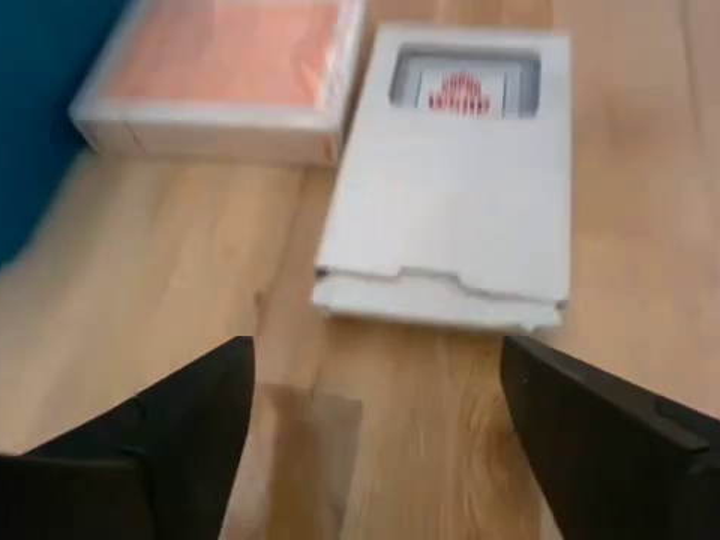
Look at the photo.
At what distance from the camera does the white card pack at pixel (447, 179) appear? I need it in inches. Reply in plain English.

The white card pack at pixel (447, 179) sits about 5.2 inches away.

Judging from the image, how far is the orange-backed card pack at pixel (218, 75) from the white card pack at pixel (447, 179)? I need it in inches. Reply in plain English.

That's roughly 3.3 inches.

From where this photo was taken, how far away is the orange-backed card pack at pixel (218, 75)? I need it in inches. Reply in plain English.

That's 6.2 inches.

In this picture, how far from the camera is the spot at (168, 66)? I need it in inches. Reply in plain English.

Its depth is about 6.4 inches.

Work out whether the spot at (650, 255) or the spot at (657, 503) is the more distant one. Reply in plain English.

The farther one is the spot at (650, 255).

Estimate depth: the spot at (359, 387). I need it in inches. Reply in plain English.

5.0 inches from the camera.

need distance the spot at (650, 255) to the spot at (168, 66)
I need it in inches. Reply in plain English.

Roughly 6.4 inches.

Is the camera more than 10 inches away from the spot at (602, 314)?

no

